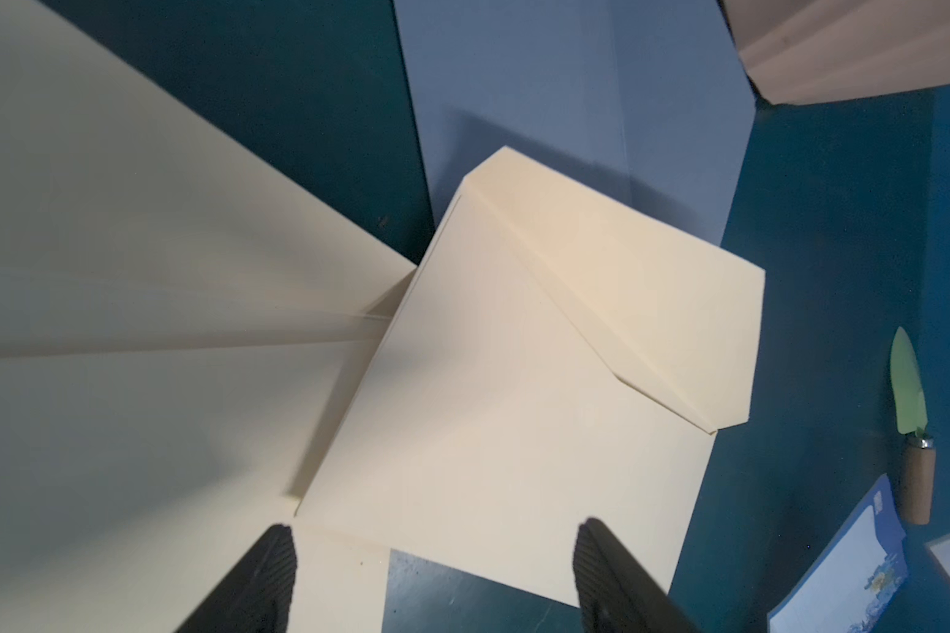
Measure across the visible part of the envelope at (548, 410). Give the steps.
Actual size ≈ 13.9 cm
Opposite edges: (471, 573), (642, 214)
Apparent size = √((642 − 471)² + (573 − 214)²) = 398 px
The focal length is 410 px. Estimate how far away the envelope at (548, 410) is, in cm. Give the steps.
Depth = focal length × actual size / apparent size = 410 × 13.9 / 398 = 14.3 cm
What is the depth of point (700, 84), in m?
0.202
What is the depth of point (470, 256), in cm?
14.1
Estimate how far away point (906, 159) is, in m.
0.395
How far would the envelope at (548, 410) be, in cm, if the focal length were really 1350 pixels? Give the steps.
Depth = focal length × actual size / apparent size = 1350 × 13.9 / 398 = 47.1 cm
